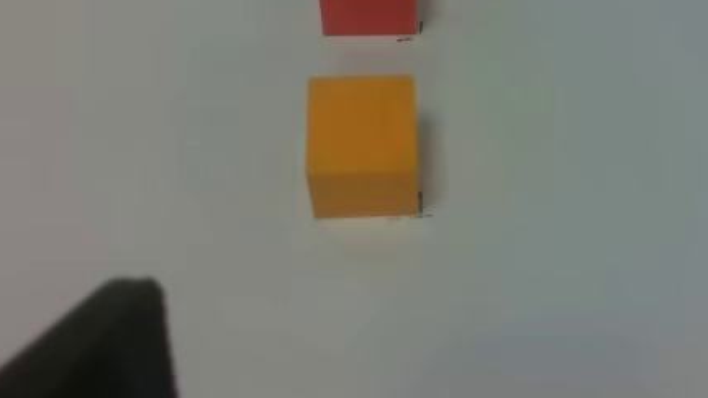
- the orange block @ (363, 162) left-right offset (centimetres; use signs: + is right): -2.8
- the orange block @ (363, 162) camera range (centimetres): 36.0
